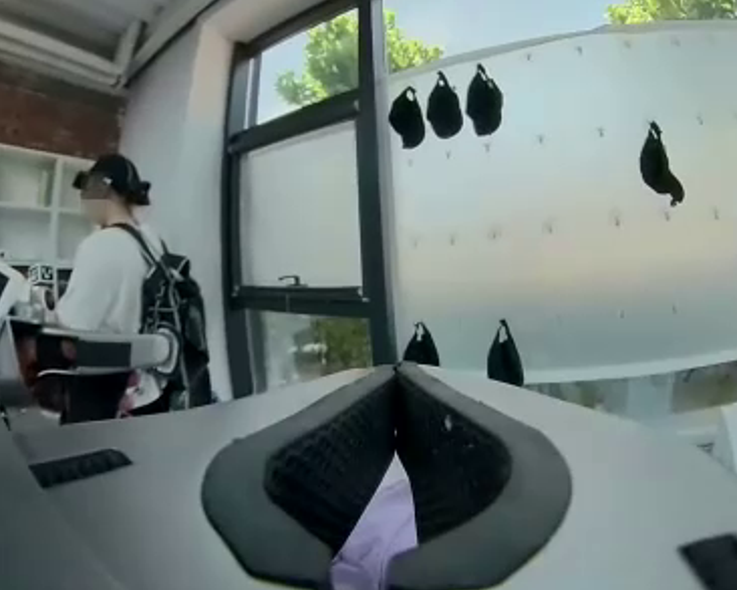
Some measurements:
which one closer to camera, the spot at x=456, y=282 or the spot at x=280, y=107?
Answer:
The spot at x=456, y=282
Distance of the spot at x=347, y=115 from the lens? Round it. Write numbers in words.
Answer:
Forty-five inches
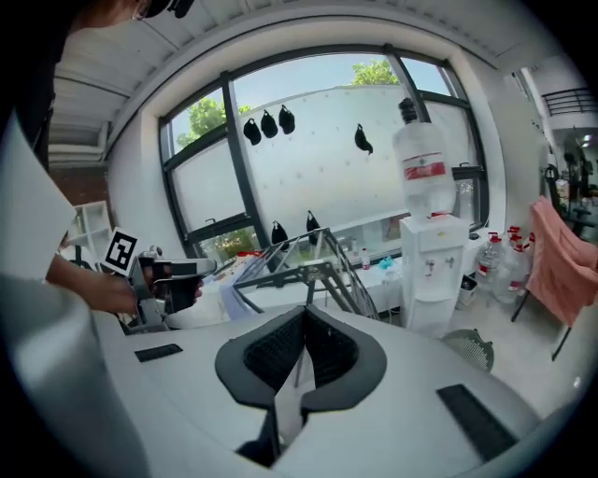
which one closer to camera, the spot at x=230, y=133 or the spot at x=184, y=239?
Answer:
The spot at x=230, y=133
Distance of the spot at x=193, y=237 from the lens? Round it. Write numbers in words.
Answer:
Forty-eight inches
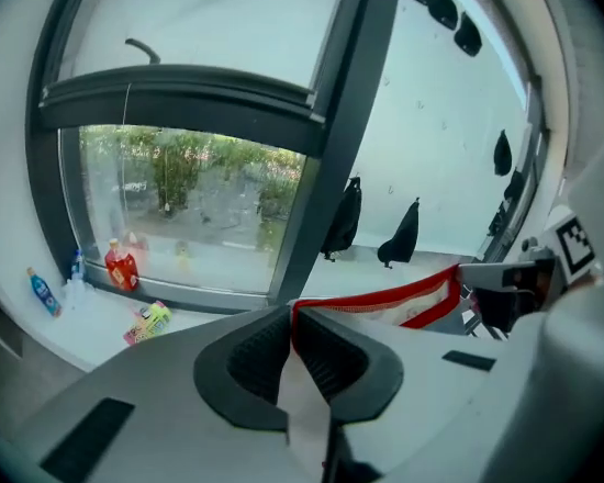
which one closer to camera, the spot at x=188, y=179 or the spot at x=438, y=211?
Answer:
The spot at x=188, y=179
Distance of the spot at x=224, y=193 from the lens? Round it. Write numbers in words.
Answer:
Sixteen inches
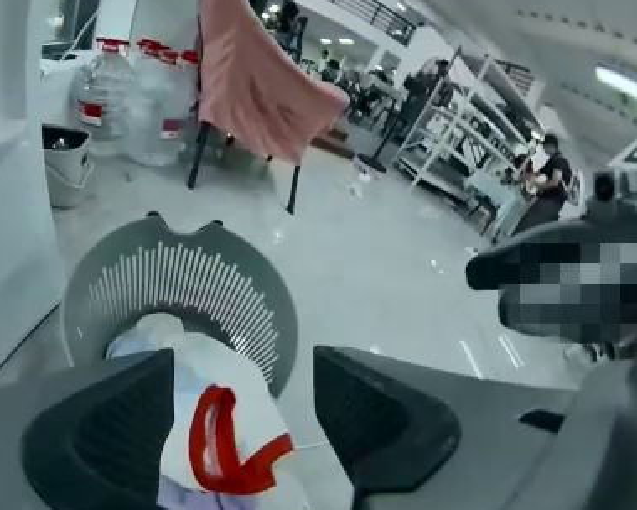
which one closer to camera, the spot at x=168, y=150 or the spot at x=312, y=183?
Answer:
The spot at x=168, y=150
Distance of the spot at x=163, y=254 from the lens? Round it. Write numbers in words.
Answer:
Seventeen inches
